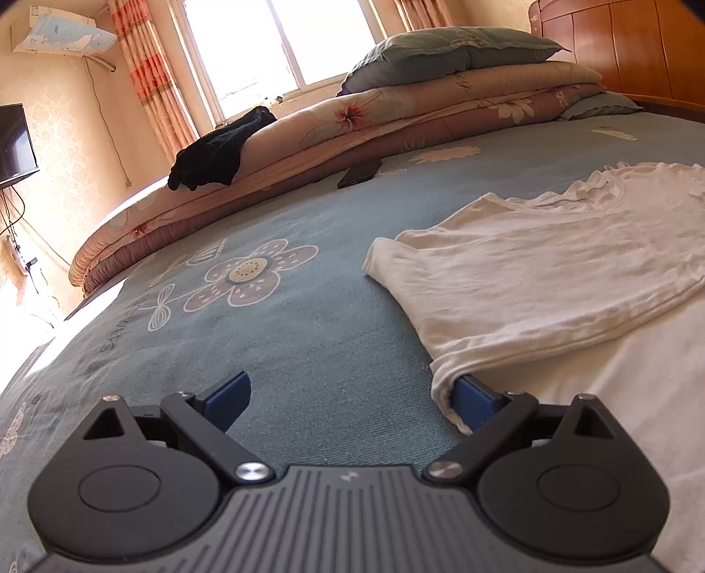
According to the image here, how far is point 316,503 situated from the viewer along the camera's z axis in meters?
0.051

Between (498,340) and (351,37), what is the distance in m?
2.658

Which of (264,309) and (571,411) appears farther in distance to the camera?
(264,309)

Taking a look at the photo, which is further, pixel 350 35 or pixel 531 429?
pixel 350 35

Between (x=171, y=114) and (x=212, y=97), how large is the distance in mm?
372

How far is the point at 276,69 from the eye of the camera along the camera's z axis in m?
2.004

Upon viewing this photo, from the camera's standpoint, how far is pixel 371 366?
185 mm

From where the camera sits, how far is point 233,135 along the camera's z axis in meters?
0.723

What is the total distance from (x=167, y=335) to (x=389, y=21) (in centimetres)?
256.3

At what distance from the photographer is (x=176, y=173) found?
2.275ft

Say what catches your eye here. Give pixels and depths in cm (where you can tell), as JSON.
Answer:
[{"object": "dark phone", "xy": [359, 172], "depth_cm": 68.3}, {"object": "shirt", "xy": [551, 265], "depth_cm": 20.1}, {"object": "black garment", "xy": [216, 150], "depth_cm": 68.5}, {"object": "wooden headboard", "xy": [639, 49]}, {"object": "pillow", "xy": [441, 49], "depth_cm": 64.0}]

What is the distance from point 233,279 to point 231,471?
34.7cm

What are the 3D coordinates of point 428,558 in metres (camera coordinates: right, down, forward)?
(0.012, 0.041, 0.038)

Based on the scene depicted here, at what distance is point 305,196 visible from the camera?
26.22 inches

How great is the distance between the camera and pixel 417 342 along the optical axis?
0.188m

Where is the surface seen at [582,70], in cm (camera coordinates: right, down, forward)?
(77.0, -74.7, 67.2)

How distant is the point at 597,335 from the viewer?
0.133 metres

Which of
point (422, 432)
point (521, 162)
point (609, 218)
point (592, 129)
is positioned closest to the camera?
point (422, 432)
